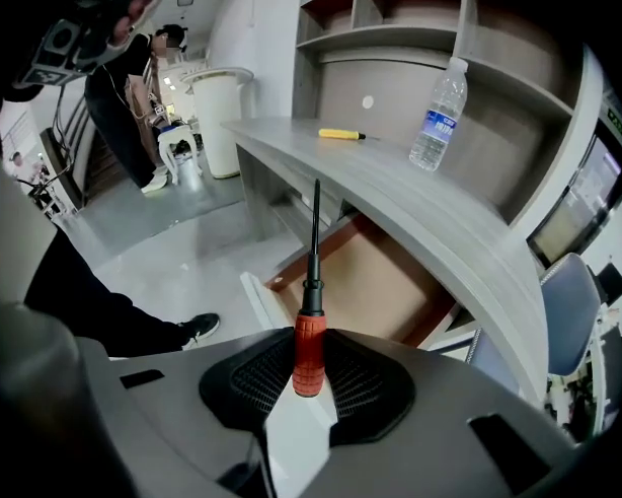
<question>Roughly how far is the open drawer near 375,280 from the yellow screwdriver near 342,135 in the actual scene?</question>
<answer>About 12.0 inches.</answer>
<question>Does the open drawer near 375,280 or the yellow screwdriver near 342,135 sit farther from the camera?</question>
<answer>The yellow screwdriver.</answer>
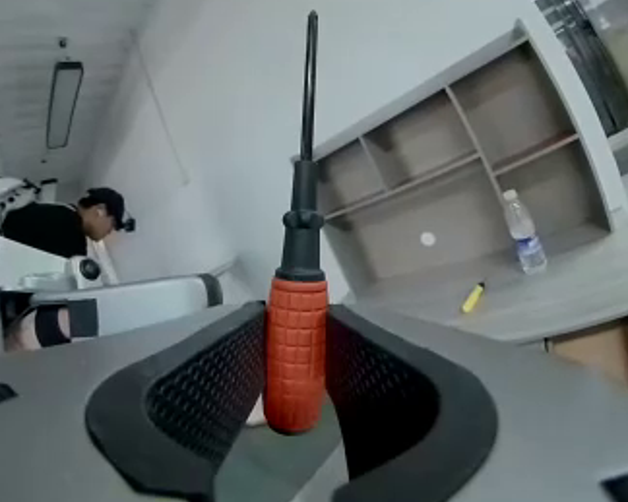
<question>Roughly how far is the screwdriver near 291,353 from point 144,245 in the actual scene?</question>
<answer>About 113.1 inches.</answer>
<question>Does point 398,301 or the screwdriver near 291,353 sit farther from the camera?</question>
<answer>Point 398,301.</answer>
